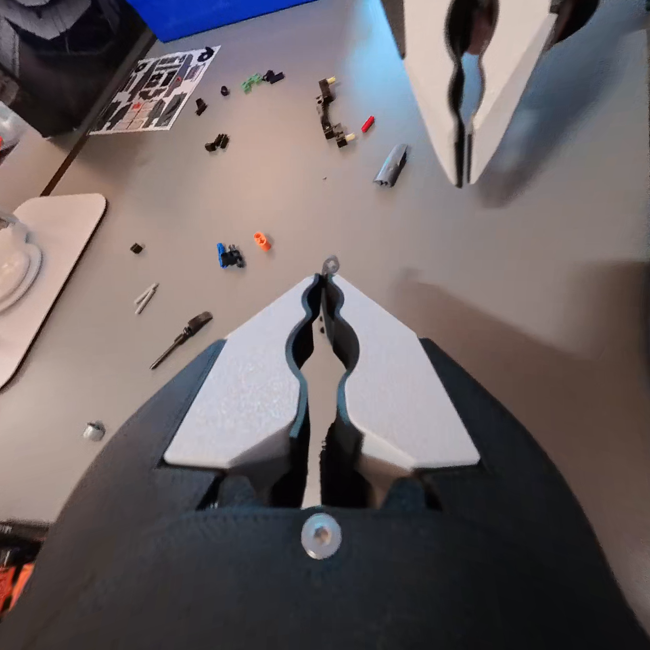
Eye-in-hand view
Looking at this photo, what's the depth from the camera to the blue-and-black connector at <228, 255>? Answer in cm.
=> 25.3 centimeters
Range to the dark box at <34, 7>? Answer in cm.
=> 37.8 centimeters
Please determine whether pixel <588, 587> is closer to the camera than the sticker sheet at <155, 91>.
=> yes
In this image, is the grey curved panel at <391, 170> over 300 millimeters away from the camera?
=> no
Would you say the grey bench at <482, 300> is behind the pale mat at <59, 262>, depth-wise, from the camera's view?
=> no
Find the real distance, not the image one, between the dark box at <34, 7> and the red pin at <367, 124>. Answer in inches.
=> 18.3 inches
